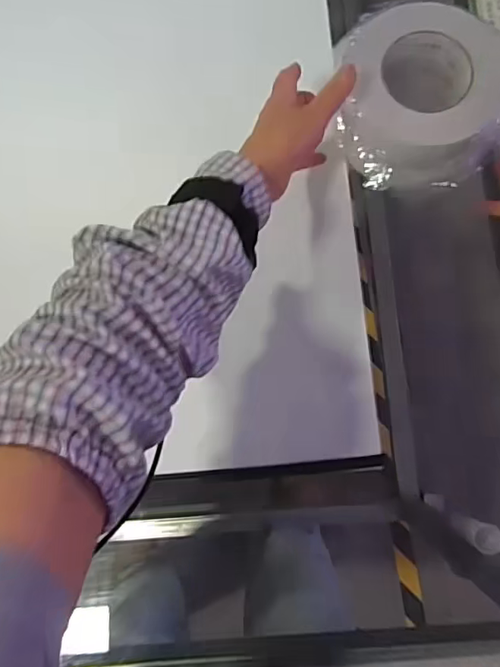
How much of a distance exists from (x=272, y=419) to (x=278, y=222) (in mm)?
192

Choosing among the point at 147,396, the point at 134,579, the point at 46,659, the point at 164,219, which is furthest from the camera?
the point at 134,579

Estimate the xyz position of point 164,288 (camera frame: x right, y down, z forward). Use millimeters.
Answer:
(-48, -27, 296)

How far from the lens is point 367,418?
0.477 metres

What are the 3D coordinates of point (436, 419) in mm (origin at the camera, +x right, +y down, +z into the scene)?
(489, 219, 1352)

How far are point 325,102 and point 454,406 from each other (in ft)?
3.574

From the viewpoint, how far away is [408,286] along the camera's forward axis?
1.255 meters

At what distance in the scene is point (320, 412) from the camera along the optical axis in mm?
492

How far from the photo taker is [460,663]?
0.457 m

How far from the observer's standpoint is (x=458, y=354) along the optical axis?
4.209ft

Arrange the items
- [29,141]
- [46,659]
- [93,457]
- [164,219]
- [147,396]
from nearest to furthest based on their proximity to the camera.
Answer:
[46,659], [93,457], [147,396], [164,219], [29,141]

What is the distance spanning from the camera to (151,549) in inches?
46.84

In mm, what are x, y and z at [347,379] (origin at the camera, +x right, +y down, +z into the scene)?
(92, 41, 487)

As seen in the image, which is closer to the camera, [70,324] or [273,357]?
[70,324]

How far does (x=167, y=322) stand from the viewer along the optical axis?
0.935 ft

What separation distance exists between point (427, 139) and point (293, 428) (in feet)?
0.943

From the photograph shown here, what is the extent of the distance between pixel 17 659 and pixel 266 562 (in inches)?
31.07

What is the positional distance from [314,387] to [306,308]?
7.6 centimetres

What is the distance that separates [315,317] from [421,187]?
0.519 ft

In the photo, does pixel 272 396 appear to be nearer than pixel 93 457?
No

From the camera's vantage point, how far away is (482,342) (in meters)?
1.209

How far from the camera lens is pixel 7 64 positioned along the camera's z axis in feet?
4.295
